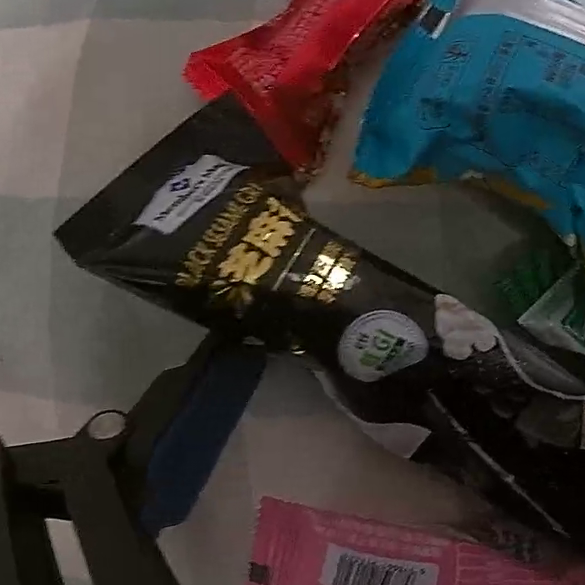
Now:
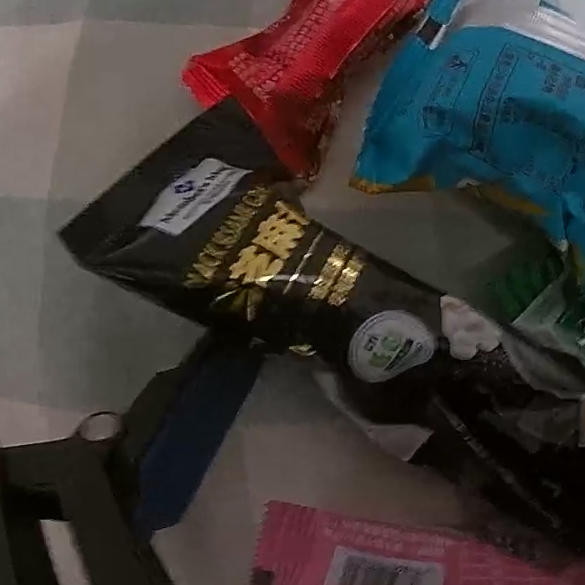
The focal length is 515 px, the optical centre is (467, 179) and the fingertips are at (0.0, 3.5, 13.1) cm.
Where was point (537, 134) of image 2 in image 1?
[540, 125]
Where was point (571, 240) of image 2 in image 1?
[579, 234]
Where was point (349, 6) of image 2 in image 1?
out of view
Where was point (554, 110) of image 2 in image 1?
[556, 100]
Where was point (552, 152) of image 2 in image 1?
[556, 144]
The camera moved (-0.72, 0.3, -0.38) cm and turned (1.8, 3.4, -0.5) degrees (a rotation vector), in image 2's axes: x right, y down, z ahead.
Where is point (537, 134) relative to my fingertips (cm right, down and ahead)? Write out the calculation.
Same point in image 1: (540, 125)
Lens distortion: small
Corrected for the turn = (540, 125) rotated by (-1.8, -3.4, 0.5) degrees = (509, 142)
Parallax in x = 509 - 537 = -28 px
Pixels from centre = 509 - 467 = 42 px
Depth = (focal length * move right - pixels from centre * move ahead) / parallax = (515 * (-0.72) - 42 * (-0.38)) / (-28) = (-370.8 - (-15.96)) / (-28) = -354.84 / (-28) = 12.7 cm
Right of the camera = (x - centre x) * depth / focal length = (537 - 467) * 12.7 / 515 = 1.7 cm
Down from the camera = (y - centre y) * depth / focal length = (134 - 179) * 12.7 / 515 = -1.1 cm
Offset = (right, down, depth) - fingertips = (1.7, -1.1, 12.7) - (0.0, 3.5, 13.1) = (1.7, -4.6, -0.4) cm
If I closed now, would that point be between the fingertips? no
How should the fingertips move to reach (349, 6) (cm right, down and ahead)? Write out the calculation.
Same point in image 1: out of view, so can't triangulate
Estimated depth ~ 15.0 cm
Right of the camera ~ -3.7 cm
Down from the camera ~ -5.3 cm
Offset = (right, down, depth) - fingertips = (-3.7, -5.3, 15.0) - (0.0, 3.5, 13.1) = (-3.7, -8.8, 1.9) cm
If I closed now, would that point be between the fingertips? no
